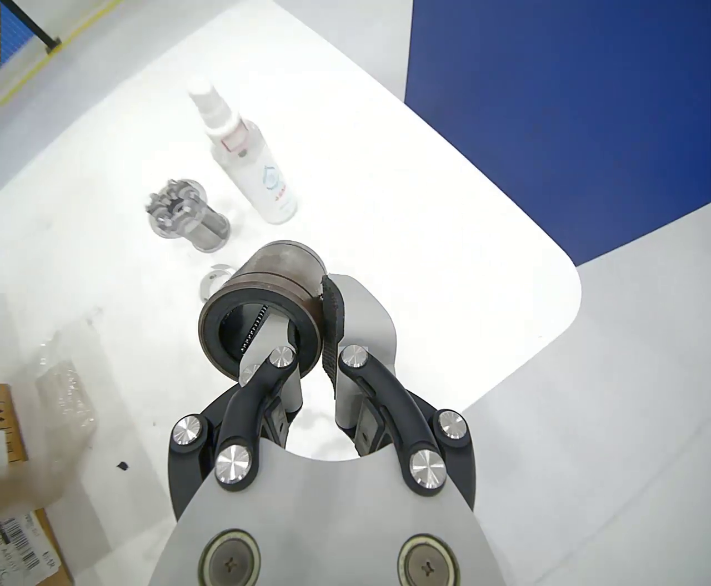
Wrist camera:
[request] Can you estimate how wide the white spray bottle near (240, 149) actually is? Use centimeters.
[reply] About 3.7 centimeters.
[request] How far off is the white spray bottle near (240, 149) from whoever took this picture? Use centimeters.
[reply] Roughly 17.9 centimeters.
